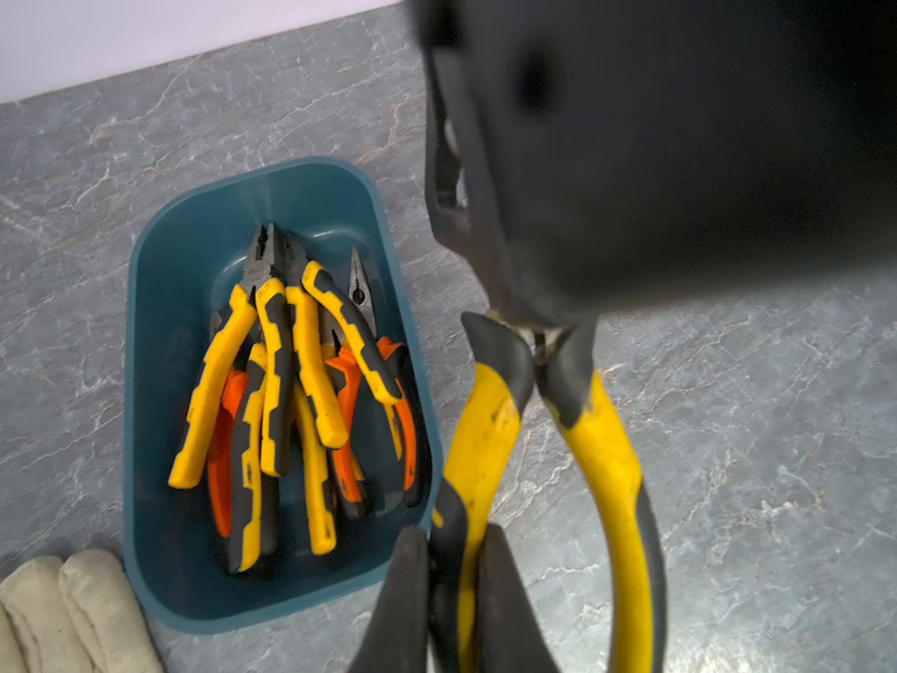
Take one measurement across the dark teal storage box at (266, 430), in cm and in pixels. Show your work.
Real size: about 24.5 cm
Edges: (211, 184), (306, 607)
Apparent size = sqrt((306 - 211)^2 + (607 - 184)^2) = 434 px
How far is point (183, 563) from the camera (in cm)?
20.5
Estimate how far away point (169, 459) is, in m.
0.218
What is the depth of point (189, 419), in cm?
22.0
